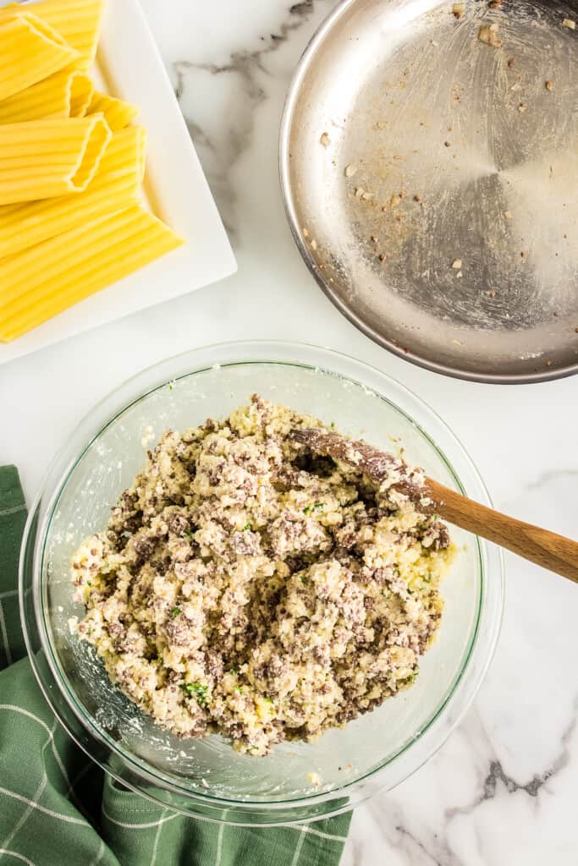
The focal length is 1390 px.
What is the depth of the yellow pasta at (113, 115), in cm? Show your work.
Opposite edges: (90, 101), (133, 123)
Actual size ≈ 2.5 cm
Apparent size = √((133 - 90)² + (123 - 101)²) = 48 px
Distance = focal length × actual size / apparent size = 1390 × 2.5 / 48 = 72.4 cm
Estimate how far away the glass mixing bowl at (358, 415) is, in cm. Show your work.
Opposite edges: (18, 581), (505, 581)
Actual size ≈ 25.6 cm
Apparent size = 505 - 18 = 487 px
Distance = focal length × actual size / apparent size = 1390 × 25.6 / 487 = 73.1 cm
